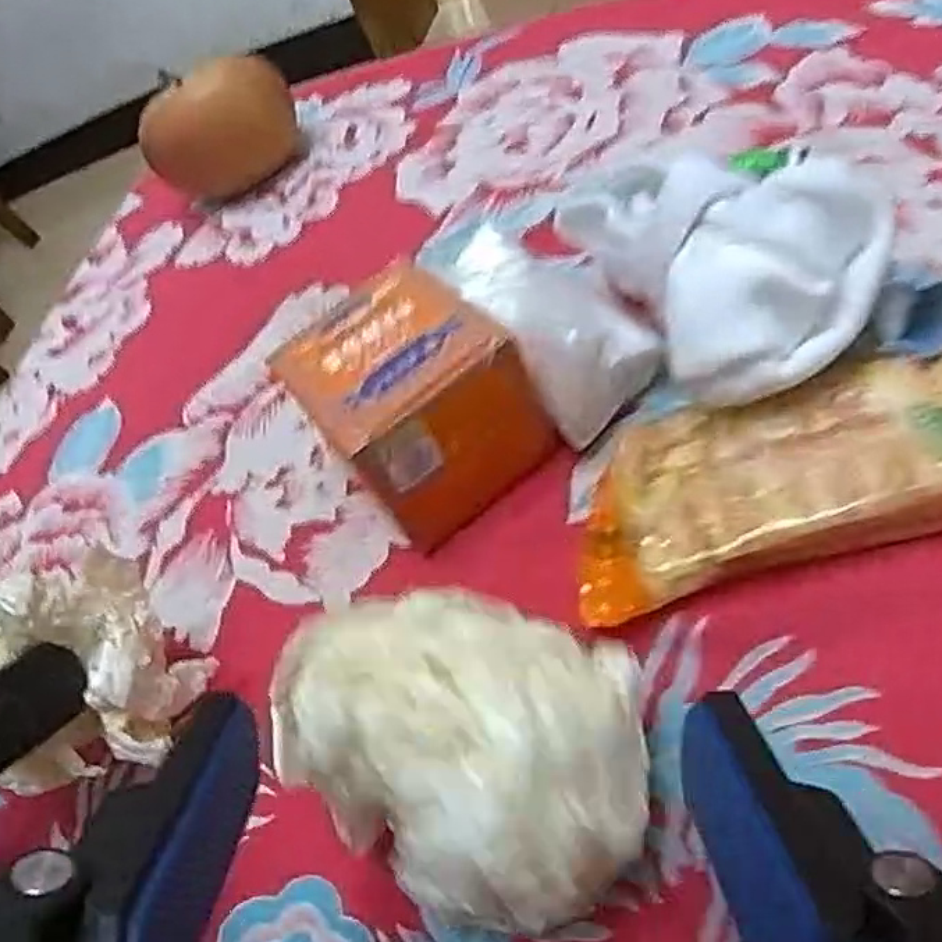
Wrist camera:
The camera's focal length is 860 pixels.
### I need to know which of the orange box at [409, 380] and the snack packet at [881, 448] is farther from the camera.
orange box

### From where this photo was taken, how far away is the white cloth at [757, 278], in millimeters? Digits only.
159

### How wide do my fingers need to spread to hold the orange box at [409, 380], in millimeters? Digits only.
43

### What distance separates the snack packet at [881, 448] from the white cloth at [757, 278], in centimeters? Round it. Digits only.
4

